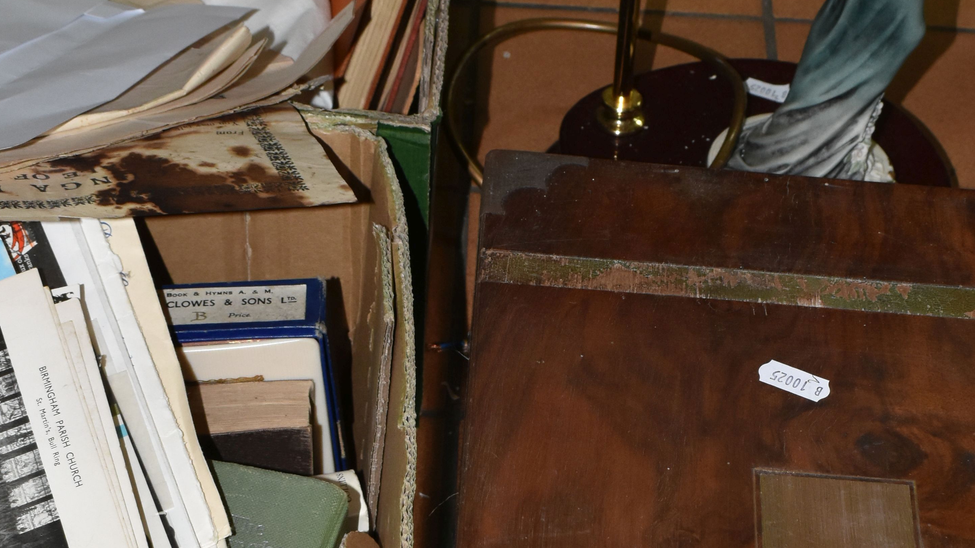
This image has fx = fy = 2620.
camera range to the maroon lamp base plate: 118.4cm.
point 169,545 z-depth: 84.9cm.
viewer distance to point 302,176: 91.5cm.
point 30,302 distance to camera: 88.0cm.
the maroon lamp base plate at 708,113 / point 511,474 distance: 36.3cm.
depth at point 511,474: 86.7cm.
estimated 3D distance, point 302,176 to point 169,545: 14.7cm.
